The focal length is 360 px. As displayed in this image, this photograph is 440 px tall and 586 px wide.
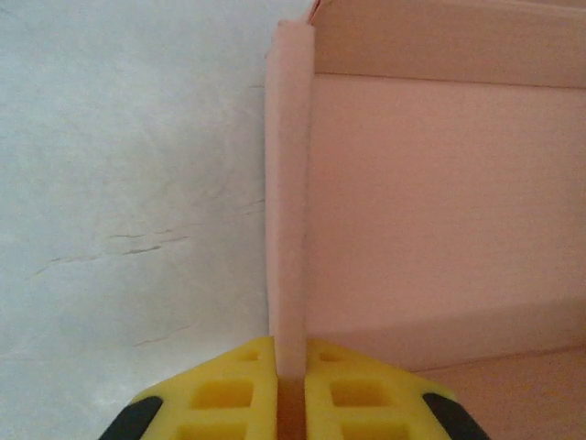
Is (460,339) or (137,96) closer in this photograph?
(137,96)

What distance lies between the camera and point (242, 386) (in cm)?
7.0

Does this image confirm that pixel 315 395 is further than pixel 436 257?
No

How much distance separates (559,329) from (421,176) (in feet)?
0.266

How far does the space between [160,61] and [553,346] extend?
16.1 cm

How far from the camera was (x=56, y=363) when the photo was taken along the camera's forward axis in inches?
3.89

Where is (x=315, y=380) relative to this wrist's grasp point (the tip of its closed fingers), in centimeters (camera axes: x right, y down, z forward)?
(0.4, -0.5, -2.5)

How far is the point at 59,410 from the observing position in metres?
0.101

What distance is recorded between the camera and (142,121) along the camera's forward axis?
3.73 inches

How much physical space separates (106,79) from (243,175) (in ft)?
0.139

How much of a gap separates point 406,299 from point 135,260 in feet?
0.272

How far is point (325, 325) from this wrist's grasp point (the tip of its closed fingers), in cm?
2.0

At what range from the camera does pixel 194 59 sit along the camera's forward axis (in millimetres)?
95

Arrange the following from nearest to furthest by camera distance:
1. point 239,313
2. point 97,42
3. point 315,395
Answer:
1. point 315,395
2. point 97,42
3. point 239,313

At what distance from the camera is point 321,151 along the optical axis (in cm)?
10.3

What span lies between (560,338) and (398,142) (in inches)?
3.82

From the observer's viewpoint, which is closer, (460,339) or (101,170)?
(101,170)

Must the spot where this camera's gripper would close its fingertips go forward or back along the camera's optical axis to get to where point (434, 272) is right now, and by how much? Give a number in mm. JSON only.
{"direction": "forward", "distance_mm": 24}

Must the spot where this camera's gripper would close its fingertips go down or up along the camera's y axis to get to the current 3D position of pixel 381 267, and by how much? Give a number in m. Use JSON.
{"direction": "up", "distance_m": 0.021}

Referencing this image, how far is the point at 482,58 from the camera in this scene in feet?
0.327

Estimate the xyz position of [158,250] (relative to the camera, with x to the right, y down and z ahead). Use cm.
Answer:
(-3.6, 0.8, 10.1)

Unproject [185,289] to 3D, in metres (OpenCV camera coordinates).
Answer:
(-0.030, 0.020, 0.104)

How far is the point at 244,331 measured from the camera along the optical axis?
0.111 meters

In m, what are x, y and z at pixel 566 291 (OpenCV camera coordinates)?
(0.102, 0.025, 0.130)

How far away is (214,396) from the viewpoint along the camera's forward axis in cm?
7.2

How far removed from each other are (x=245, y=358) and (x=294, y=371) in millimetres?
14

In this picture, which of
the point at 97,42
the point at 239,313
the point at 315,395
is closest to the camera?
the point at 315,395
